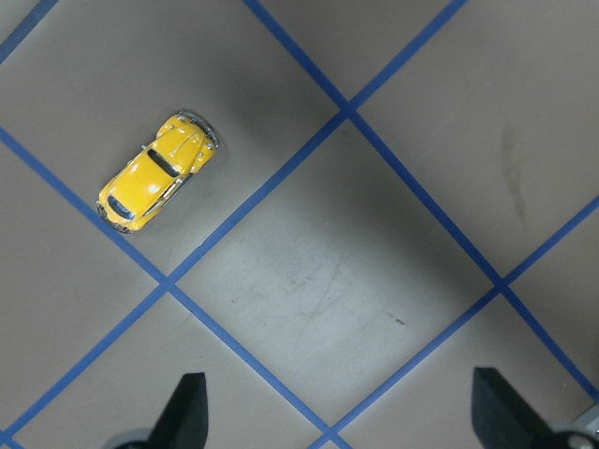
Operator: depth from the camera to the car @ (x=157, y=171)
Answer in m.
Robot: 0.362 m
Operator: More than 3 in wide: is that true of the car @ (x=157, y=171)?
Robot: no
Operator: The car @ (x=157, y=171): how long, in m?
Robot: 0.122 m
